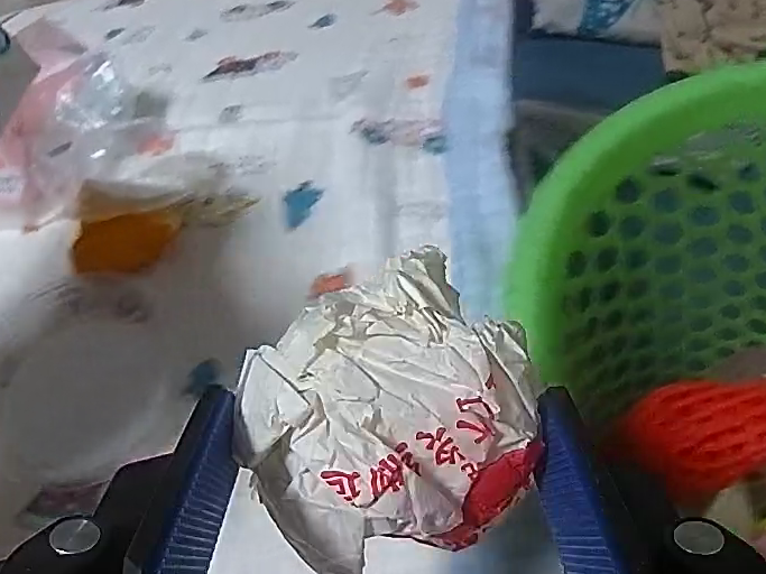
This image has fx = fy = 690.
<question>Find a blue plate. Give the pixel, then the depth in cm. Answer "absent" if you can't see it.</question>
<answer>absent</answer>
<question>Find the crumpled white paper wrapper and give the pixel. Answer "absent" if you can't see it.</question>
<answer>column 390, row 398</answer>
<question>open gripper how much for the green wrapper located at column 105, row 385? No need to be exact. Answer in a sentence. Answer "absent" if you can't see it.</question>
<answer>absent</answer>
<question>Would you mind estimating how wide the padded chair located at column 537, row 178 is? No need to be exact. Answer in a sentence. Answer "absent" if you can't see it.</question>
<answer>absent</answer>
